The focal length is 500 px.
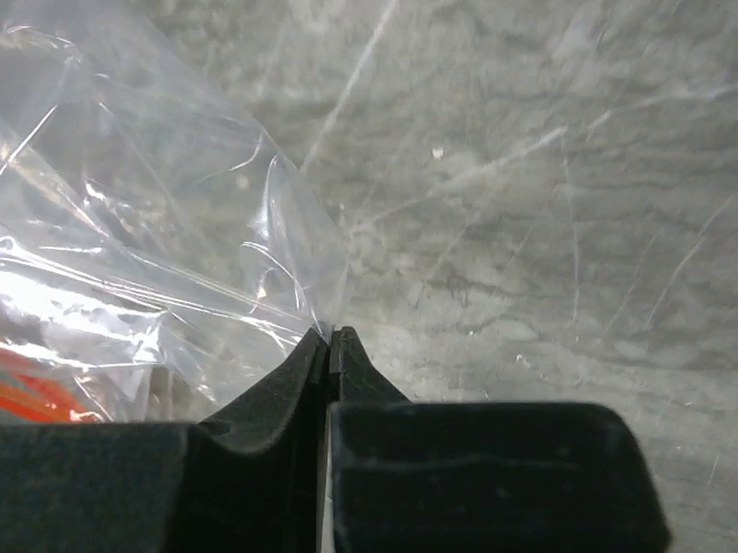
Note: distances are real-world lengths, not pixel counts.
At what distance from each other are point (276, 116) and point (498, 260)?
11.9 cm

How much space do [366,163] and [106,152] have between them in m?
0.16

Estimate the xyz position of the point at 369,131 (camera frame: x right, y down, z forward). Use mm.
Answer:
(0, -61, 209)

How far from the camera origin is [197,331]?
26.4cm

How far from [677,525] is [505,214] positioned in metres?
0.13

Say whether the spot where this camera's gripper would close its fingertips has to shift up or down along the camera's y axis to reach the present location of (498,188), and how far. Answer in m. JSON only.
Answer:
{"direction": "up", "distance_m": 0.051}

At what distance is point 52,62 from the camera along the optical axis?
28.6 centimetres

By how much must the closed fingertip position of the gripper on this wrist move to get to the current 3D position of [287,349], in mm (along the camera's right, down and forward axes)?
(-29, 18, 93)

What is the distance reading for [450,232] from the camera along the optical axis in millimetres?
201

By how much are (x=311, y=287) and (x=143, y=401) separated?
138 mm

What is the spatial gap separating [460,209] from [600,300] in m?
0.06

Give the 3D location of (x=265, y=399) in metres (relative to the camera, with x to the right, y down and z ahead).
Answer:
(-0.019, 0.023, 0.092)

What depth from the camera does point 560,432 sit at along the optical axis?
0.03 meters

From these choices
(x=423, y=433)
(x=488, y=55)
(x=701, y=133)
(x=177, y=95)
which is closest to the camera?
(x=423, y=433)

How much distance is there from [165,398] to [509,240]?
208mm

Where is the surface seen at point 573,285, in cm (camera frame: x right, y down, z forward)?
(7.4, 0.3, 18.4)

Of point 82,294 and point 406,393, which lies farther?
point 82,294

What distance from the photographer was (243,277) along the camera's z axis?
0.25 meters

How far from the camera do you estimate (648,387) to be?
17.8 centimetres

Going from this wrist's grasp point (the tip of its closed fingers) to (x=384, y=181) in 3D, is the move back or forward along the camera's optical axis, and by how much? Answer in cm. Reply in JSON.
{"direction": "forward", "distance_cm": 6.0}

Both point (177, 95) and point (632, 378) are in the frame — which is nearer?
point (632, 378)

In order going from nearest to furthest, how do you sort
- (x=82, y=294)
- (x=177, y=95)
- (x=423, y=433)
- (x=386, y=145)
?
(x=423, y=433) → (x=386, y=145) → (x=177, y=95) → (x=82, y=294)

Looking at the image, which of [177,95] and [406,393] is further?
[177,95]

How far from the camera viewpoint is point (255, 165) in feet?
0.77

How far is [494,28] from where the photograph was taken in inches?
7.20

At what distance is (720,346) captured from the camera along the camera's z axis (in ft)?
0.55

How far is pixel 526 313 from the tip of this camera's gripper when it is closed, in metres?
0.08
